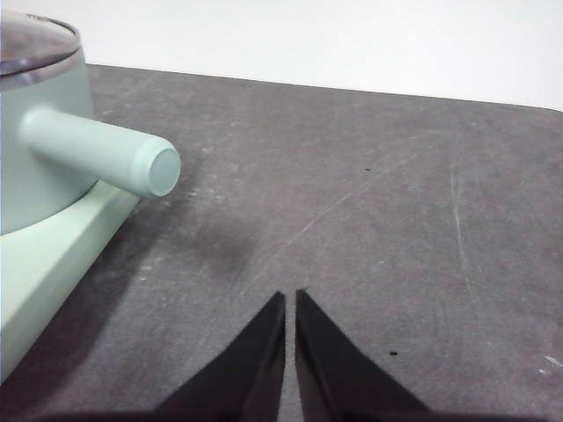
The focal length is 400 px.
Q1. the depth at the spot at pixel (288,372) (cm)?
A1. 23.1 centimeters

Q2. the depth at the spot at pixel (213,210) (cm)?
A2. 35.8 centimeters

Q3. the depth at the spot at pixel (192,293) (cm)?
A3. 27.5 centimeters

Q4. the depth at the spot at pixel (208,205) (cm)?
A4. 36.4 centimeters

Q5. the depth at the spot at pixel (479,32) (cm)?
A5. 61.8 centimeters

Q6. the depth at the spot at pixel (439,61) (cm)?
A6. 64.6 centimeters

